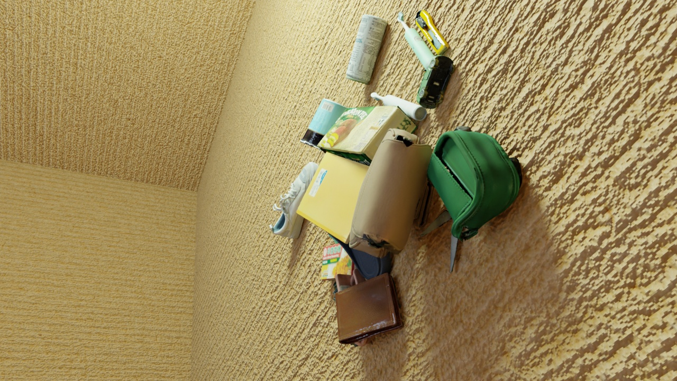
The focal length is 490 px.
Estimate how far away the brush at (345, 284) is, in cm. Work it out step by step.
Edge pixels: (353, 268), (357, 346)
Actual size parallel to the image plane ~ 14.9 cm
Size in pixels = sqrt((357 - 353)**2 + (346 - 268)**2) = 78 px
Depth = focal length * actual size / size in pixels = 490 * 14.9 / 78 = 93.6 cm
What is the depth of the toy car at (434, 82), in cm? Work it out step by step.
Edge pixels: (444, 55), (426, 108)
Actual size parallel to the image plane ~ 9.5 cm
Size in pixels = sqrt((444 - 426)**2 + (108 - 55)**2) = 56 px
Depth = focal length * actual size / size in pixels = 490 * 9.5 / 56 = 83.1 cm
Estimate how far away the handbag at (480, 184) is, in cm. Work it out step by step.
Edge pixels: (442, 133), (481, 226)
Actual size parallel to the image plane ~ 13.9 cm
Size in pixels = sqrt((481 - 442)**2 + (226 - 133)**2) = 101 px
Depth = focal length * actual size / size in pixels = 490 * 13.9 / 101 = 67.4 cm
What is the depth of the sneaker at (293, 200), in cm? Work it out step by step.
Edge pixels: (309, 162), (288, 238)
Actual size parallel to the image plane ~ 22.0 cm
Size in pixels = sqrt((309 - 288)**2 + (238 - 162)**2) = 79 px
Depth = focal length * actual size / size in pixels = 490 * 22.0 / 79 = 136.5 cm
